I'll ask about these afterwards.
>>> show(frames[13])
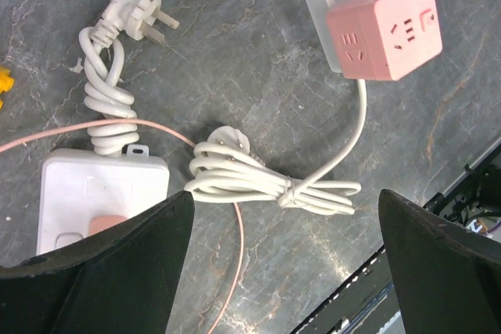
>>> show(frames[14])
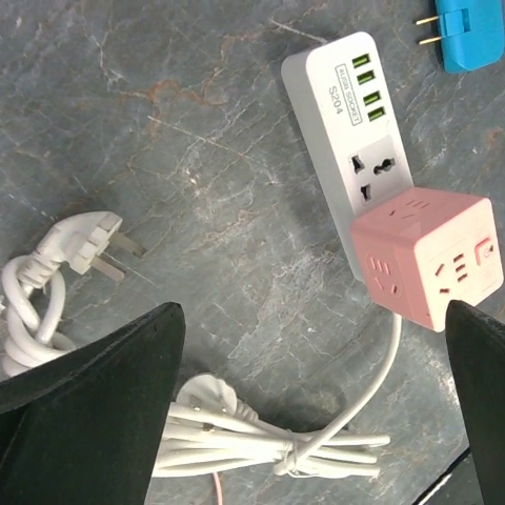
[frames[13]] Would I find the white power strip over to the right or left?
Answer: left
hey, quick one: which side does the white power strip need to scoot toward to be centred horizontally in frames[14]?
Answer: left
